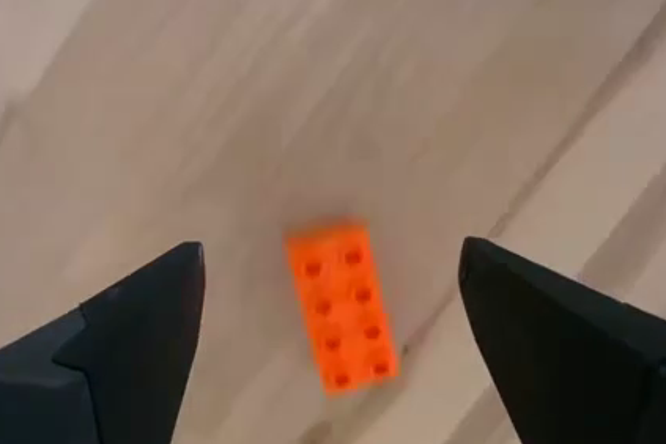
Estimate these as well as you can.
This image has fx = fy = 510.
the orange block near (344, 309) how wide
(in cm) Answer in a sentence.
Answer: For the orange block near (344, 309), the width is 3.2 centimeters.
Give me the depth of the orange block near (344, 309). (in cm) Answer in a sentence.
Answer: Along the camera's viewing axis, the orange block near (344, 309) is 19.6 centimeters out.
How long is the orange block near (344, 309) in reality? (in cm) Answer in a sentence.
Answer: The object referred to as the orange block near (344, 309) is roughly 6.6 centimeters long.
